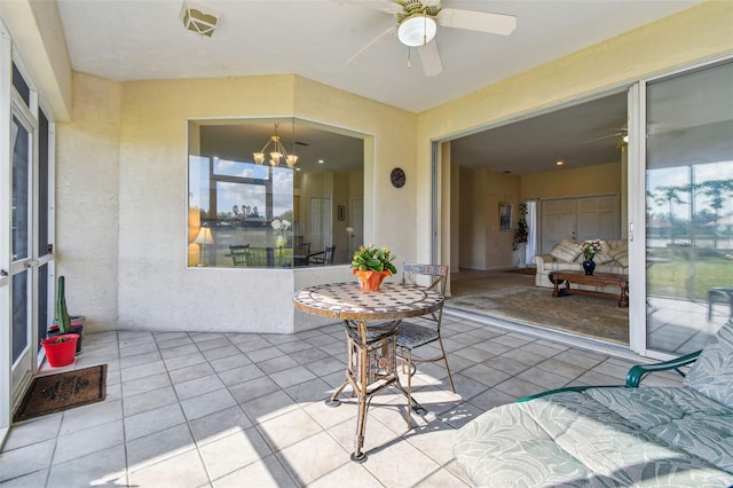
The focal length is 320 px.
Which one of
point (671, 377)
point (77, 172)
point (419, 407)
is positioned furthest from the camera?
point (77, 172)

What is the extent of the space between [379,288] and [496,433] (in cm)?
127

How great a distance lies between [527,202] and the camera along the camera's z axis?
405 inches

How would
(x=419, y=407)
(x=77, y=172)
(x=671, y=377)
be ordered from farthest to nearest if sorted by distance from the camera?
(x=77, y=172), (x=671, y=377), (x=419, y=407)

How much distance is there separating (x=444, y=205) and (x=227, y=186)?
11.6 feet

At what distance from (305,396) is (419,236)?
3.16 meters

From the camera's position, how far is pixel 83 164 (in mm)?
3539

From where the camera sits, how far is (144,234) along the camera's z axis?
12.2 feet

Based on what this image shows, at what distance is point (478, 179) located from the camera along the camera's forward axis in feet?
31.3

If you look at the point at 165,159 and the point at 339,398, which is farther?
the point at 165,159

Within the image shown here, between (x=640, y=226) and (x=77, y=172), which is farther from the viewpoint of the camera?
(x=77, y=172)

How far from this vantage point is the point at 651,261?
284 cm

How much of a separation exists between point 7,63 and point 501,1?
3.38m

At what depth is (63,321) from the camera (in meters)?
3.00

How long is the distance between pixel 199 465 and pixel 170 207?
301cm

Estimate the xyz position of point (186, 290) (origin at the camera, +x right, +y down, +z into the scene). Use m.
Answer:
(-2.11, 0.54, 3.74)

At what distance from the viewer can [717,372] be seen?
56.3 inches

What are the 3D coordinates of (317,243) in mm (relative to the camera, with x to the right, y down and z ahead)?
(-646, -8, 4246)

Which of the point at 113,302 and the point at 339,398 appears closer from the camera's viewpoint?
the point at 339,398

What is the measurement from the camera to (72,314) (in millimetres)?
3531

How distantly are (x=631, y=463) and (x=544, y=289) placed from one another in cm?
594

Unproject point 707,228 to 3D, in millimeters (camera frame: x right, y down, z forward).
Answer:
(2710, -123, 2545)

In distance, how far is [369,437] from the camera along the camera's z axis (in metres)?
1.83
